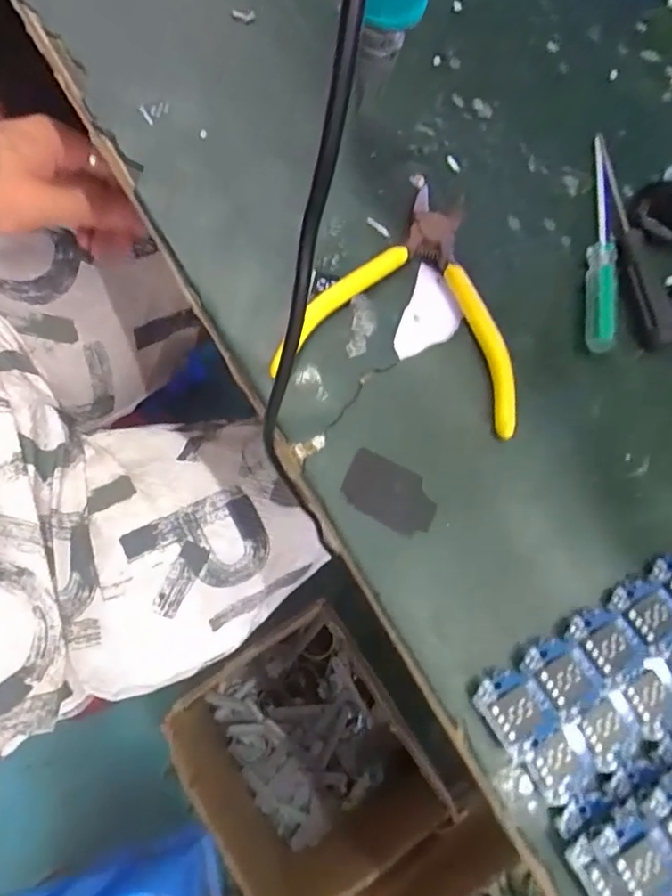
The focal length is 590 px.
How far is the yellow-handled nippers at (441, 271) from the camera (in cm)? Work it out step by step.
Opposite edges: (304, 317), (517, 412)
Actual size parallel to the image plane ≈ 10.5 cm
Size in the image = sqrt((517 - 304)^2 + (412 - 317)^2) = 233 px
Depth = focal length * actual size / size in the image = 590 * 10.5 / 233 = 26.6 cm
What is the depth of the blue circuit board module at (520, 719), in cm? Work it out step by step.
Opposite edges: (486, 676), (536, 745)
Actual size parallel to the image plane ≈ 3.1 cm
Size in the image = sqrt((536 - 486)^2 + (745 - 676)^2) = 85 px
Depth = focal length * actual size / size in the image = 590 * 3.1 / 85 = 21.5 cm
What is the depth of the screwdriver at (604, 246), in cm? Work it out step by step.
Opposite edges: (600, 135), (600, 355)
Actual size parallel to the image plane ≈ 10.4 cm
Size in the image = 355 - 135 = 220 px
Depth = focal length * actual size / size in the image = 590 * 10.4 / 220 = 27.9 cm
